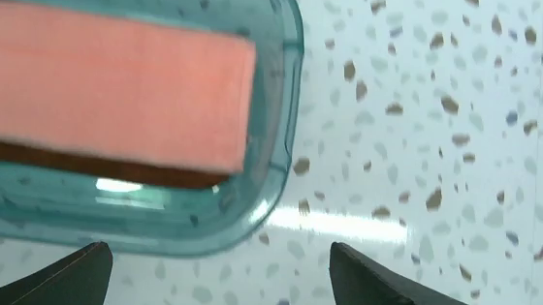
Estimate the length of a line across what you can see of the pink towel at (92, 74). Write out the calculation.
Physical size ≈ 12.1 cm
Edge pixels: (80, 154), (102, 17)
Apparent size = sqrt((102 - 80)^2 + (154 - 17)^2) = 139 px
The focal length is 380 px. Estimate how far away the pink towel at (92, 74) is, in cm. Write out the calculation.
Depth = focal length * physical size / apparent size = 380 * 12.1 / 139 = 33.1 cm
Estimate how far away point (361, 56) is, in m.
0.388
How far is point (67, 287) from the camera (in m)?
0.109
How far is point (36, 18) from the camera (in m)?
0.317
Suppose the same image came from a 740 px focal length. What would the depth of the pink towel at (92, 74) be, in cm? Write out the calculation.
Depth = focal length * physical size / apparent size = 740 * 12.1 / 139 = 64.4 cm
